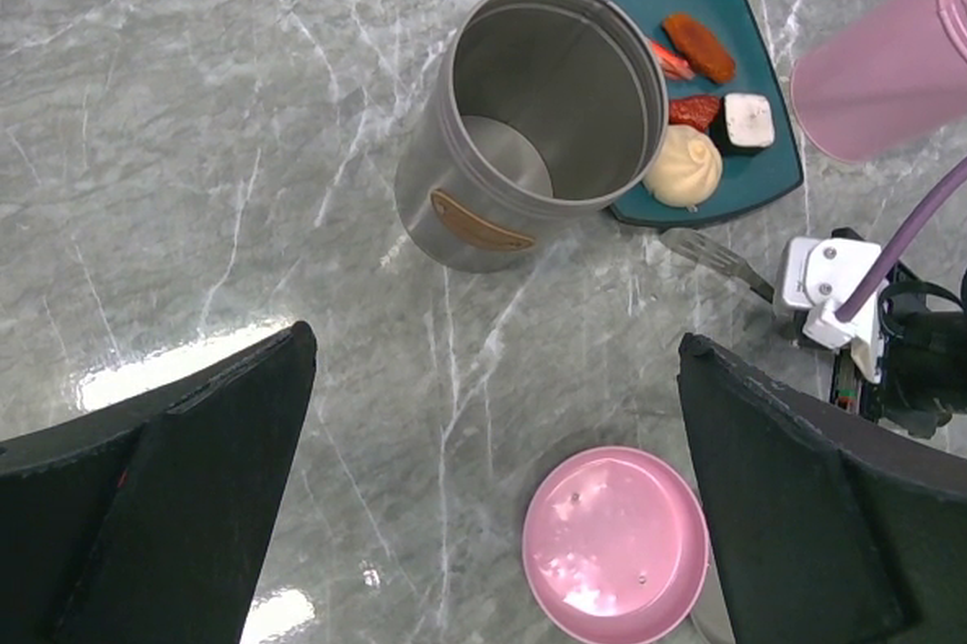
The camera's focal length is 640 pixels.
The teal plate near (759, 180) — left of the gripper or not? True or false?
false
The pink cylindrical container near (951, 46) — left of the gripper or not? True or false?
false
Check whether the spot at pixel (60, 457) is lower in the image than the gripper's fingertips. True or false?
true
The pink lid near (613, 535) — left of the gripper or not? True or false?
false
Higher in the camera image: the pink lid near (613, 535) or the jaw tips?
the jaw tips
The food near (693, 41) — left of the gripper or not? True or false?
false
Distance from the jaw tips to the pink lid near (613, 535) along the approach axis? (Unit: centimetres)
around 4.4cm
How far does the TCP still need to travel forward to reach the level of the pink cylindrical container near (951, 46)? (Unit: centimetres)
around 28.5cm
